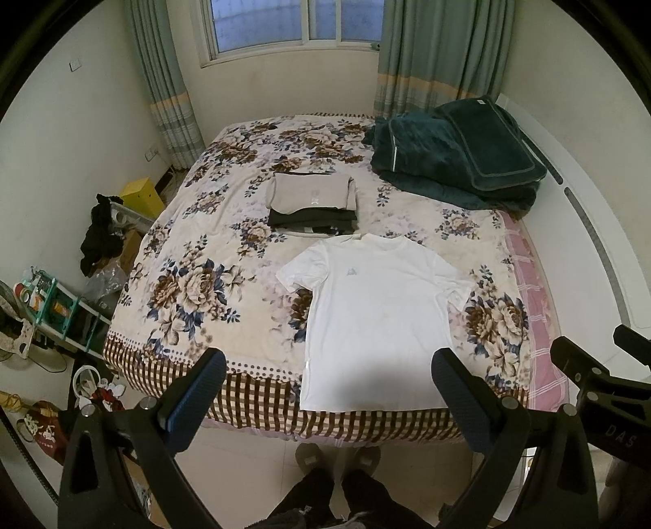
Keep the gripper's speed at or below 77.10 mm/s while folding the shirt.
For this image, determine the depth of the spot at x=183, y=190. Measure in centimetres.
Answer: 109.7 centimetres
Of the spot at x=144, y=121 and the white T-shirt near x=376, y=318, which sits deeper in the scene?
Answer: the spot at x=144, y=121
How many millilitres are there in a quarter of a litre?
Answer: 250 millilitres
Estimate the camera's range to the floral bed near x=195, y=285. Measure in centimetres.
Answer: 79.3 centimetres
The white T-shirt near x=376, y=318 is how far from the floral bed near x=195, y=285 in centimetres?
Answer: 63.2 centimetres
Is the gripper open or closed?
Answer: It is open.
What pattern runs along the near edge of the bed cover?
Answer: A brown and cream check
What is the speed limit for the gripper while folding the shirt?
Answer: The gripper's speed limit is 77.10 mm/s.
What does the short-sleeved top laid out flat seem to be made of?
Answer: It seems to be made of soft woven or knitted fabric, such as cotton.
